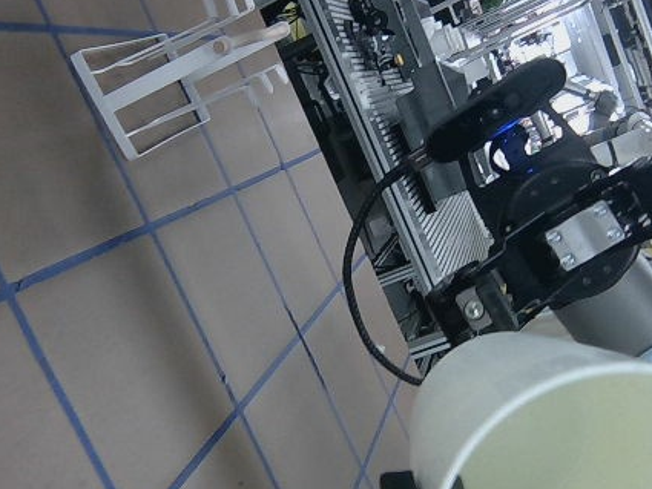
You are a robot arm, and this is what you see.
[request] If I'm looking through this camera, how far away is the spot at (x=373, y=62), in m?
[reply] 2.243 meters or so.
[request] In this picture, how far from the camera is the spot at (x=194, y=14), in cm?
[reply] Roughly 116.5 centimeters from the viewpoint.
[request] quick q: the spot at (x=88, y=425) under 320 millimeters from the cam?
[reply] No.
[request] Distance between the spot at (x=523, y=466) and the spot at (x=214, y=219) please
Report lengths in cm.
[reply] It comes to 80.4 centimeters.
